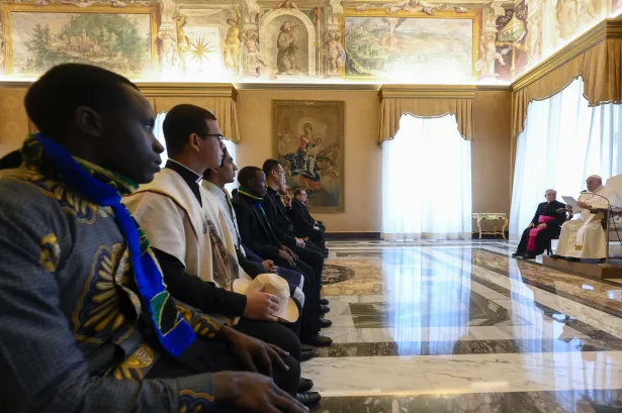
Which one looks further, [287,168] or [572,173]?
[287,168]

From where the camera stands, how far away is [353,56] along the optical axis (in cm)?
896

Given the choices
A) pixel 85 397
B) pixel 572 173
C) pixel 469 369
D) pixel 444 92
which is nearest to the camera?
pixel 85 397

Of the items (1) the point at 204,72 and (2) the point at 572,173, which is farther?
(1) the point at 204,72

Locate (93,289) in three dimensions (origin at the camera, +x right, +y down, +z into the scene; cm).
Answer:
(-45, 17, 75)

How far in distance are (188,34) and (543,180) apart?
8901 millimetres

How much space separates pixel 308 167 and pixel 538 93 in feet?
17.5

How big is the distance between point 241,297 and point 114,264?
1.81ft

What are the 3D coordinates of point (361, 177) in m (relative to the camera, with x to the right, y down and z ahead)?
(1.29, -0.76, 9.15)

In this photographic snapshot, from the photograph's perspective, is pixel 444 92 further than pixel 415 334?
Yes

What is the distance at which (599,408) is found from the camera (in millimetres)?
1586

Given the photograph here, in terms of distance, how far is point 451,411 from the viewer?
5.20 ft

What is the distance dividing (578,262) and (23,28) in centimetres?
1235

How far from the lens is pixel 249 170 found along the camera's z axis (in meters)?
2.71

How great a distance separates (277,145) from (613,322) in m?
7.37

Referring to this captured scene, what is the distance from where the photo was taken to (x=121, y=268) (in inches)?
32.3

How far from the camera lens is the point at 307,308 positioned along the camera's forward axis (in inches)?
93.8

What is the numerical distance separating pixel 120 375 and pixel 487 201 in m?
9.78

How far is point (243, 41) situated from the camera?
28.9ft

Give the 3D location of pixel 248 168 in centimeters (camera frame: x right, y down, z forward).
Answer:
(-48, -30, 274)

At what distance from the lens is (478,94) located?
29.5 feet

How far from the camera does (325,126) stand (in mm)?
8973

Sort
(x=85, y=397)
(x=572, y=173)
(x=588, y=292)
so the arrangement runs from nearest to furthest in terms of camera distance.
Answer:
(x=85, y=397)
(x=588, y=292)
(x=572, y=173)
